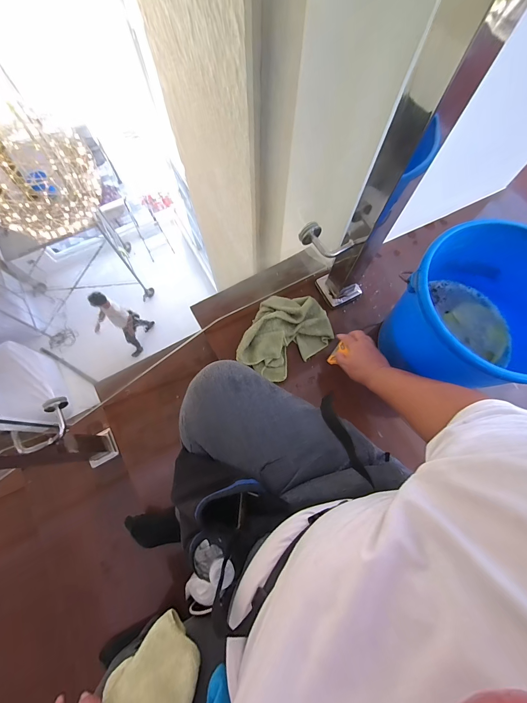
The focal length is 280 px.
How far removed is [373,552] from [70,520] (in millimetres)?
904

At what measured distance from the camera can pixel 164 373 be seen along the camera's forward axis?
75.9 centimetres

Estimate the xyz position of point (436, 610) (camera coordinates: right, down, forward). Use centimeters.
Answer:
(9.3, 14.0, 15.3)

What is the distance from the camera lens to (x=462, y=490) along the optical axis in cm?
18.3

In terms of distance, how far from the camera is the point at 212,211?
6.914 feet

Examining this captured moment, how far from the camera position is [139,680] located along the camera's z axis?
0.352m

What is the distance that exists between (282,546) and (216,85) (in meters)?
1.568

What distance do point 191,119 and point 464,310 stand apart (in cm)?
188.4

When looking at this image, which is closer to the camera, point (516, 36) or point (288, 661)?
point (288, 661)

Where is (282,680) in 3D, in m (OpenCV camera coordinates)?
(0.012, 0.217, 0.187)

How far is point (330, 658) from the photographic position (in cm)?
17.5

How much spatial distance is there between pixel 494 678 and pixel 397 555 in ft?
0.189

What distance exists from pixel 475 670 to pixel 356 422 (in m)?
0.485

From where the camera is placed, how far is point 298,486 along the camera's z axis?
411mm

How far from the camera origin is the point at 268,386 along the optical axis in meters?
0.478

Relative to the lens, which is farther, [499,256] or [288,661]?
[499,256]

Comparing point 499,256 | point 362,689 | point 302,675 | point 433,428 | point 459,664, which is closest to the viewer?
point 459,664

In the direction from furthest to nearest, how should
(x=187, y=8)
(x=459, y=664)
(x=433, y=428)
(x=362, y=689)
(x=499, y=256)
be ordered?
(x=187, y=8)
(x=499, y=256)
(x=433, y=428)
(x=362, y=689)
(x=459, y=664)

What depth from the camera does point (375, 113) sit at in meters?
0.390

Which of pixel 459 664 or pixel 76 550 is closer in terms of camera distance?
pixel 459 664

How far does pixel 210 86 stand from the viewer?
122.4 centimetres

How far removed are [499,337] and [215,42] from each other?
1.332 meters

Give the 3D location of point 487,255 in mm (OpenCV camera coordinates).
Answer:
(398, -171, 503)
